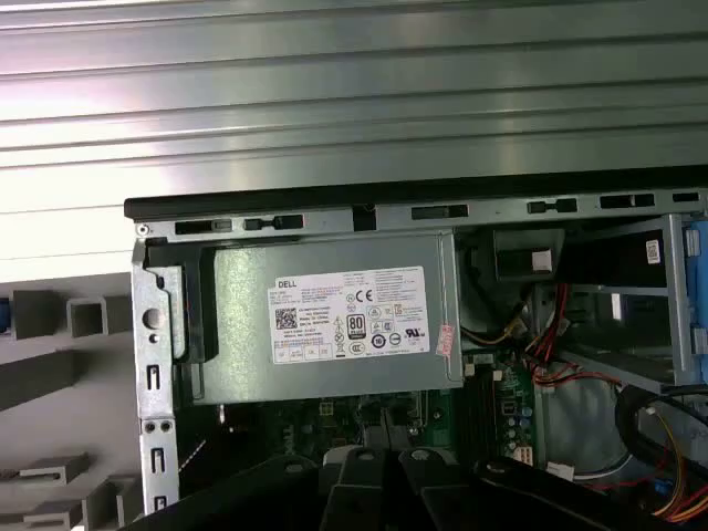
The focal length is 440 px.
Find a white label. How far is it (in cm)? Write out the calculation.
Location: (355, 314)
Edge pixels: (270, 321), (426, 309)
Span in the image = √((426 − 270)² + (321 − 309)²) = 156 px
True span ≈ 7.6 cm
Distance from the camera = focal length × true span ÷ span in the image = 440 × 7.6 ÷ 156 = 21.4 cm
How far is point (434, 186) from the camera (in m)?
0.207
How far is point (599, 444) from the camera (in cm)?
36.6
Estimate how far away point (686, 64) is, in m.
0.382
